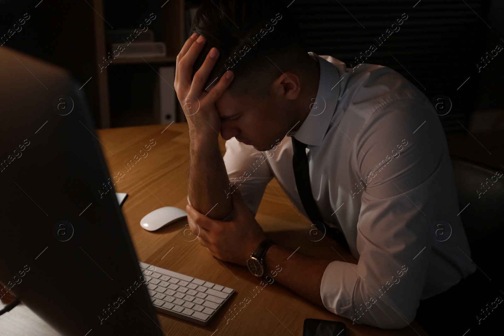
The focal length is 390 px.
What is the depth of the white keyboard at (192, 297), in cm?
85.3
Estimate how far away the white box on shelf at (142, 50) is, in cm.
237.7
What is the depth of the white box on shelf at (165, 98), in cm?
243.8
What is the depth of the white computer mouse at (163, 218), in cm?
112.7
